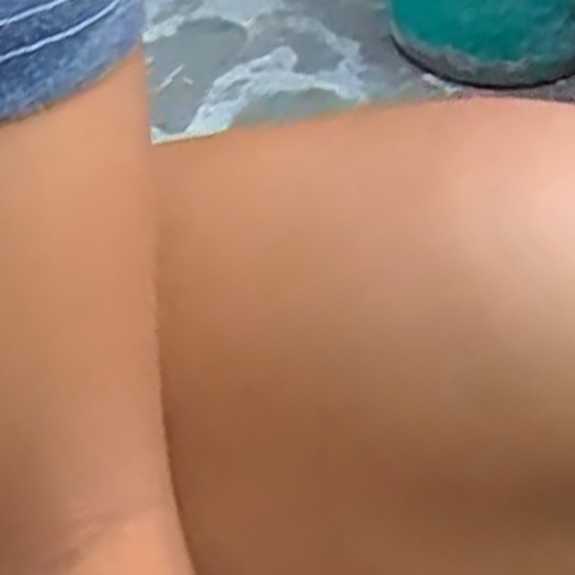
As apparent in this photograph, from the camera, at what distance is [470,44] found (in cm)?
96.4

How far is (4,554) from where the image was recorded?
0.649ft

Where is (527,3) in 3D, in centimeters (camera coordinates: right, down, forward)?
(21.9, -25.9, 90.5)

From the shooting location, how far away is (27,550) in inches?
7.82

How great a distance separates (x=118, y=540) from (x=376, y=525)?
0.054 m

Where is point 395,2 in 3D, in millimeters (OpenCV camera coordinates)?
(113, -297, 1036)

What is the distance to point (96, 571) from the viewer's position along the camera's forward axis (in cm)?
20.2

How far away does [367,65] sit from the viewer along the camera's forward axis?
1.022 metres

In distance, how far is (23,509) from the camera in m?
0.197

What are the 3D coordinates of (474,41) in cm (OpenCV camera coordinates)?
(18.0, -23.6, 95.7)

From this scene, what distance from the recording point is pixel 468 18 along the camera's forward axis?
95.8 cm

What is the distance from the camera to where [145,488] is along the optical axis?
8.18 inches

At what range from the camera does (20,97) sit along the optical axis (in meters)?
0.171
